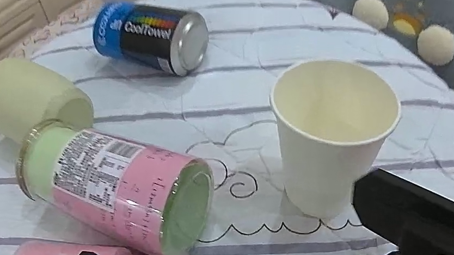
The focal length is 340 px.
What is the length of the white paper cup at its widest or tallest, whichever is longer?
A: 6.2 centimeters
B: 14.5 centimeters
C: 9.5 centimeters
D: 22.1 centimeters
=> C
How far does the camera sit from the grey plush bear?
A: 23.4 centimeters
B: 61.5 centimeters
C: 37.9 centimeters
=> B
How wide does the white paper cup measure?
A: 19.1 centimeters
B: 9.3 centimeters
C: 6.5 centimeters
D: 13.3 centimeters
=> C
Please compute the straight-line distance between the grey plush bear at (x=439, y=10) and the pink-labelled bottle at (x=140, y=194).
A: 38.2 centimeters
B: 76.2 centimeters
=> B
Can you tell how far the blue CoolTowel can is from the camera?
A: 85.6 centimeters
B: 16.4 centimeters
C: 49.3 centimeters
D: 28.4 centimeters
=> D
